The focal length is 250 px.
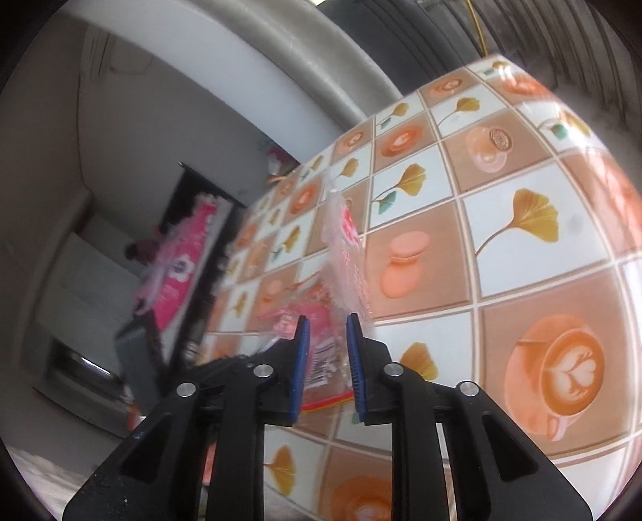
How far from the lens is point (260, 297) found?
0.331 meters

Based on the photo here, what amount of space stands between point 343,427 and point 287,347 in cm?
9.5

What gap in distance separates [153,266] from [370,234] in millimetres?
2897

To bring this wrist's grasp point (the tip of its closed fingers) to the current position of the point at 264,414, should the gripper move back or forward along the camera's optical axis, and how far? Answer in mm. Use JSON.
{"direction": "back", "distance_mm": 66}

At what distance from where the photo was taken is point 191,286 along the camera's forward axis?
1.777m

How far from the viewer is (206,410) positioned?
2.38 inches

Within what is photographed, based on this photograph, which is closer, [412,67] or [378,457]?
[378,457]

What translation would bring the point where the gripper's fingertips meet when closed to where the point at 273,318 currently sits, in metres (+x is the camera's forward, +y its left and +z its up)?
(0.149, 0.064, -0.027)

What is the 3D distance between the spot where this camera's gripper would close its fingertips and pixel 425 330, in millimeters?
61

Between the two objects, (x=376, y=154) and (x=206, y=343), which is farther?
(x=206, y=343)

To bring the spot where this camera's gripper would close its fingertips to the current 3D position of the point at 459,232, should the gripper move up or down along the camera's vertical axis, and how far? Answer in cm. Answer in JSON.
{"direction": "up", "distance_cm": 5.9}

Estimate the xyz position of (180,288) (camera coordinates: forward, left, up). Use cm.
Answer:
(170.7, 116.3, -19.3)

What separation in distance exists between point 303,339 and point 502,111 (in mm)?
273

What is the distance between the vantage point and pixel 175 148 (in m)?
1.726

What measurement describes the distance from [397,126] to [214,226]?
2.052 meters

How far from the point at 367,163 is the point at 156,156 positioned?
244.5cm

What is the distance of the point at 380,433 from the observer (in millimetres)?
122

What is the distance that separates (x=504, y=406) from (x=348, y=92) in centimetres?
90.2

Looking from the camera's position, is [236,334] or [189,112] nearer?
[236,334]

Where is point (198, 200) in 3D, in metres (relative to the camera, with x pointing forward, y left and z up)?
(2.127, 1.258, 0.617)

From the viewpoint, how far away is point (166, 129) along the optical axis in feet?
5.068

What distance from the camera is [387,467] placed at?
0.104 m

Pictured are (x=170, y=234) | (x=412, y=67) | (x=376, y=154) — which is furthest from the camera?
(x=170, y=234)

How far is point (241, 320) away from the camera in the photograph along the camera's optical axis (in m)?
0.337

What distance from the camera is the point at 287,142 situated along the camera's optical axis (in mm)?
951

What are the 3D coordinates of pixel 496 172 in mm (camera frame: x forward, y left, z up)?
(151, -133, 72)

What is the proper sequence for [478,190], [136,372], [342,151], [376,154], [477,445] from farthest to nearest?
[342,151] → [376,154] → [478,190] → [136,372] → [477,445]
